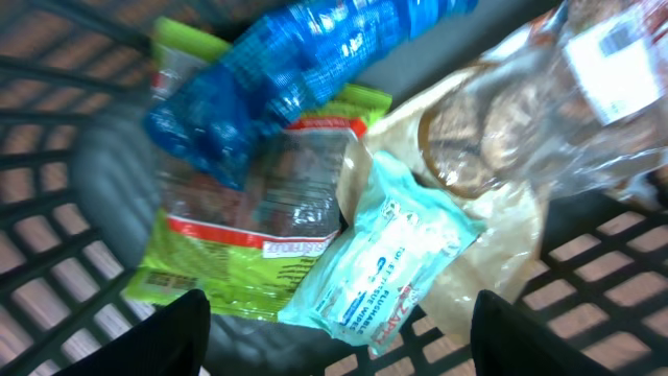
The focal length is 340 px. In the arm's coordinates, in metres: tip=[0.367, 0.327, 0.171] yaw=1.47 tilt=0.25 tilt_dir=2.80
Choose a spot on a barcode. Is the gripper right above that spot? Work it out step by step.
Barcode: at (622, 37)
Spot straight below the gripper: (323, 209)
Offset right in the picture: about 0.157 m
Offset up in the picture: about 0.095 m
Picture right, in the arm's axes = (cos(yaw), sin(yaw)) = (cos(1.47), sin(1.47)) = (0.101, 0.995)
Picture up, in the arm's axes = (-sin(yaw), cos(yaw)) = (-0.995, 0.101)
Move = offset right * picture right + offset up * picture up = 0.157 * (0.101, 0.995) + 0.095 * (-0.995, 0.101) = (-0.079, 0.166) m
Goal = tip + move = (0.367, 0.327) + (-0.079, 0.166) = (0.288, 0.493) m
Length of the move = sqrt((-0.079)^2 + 0.166^2) = 0.184 m
Lined up (within 0.02 m)? 0.184 >= 0.02, so no
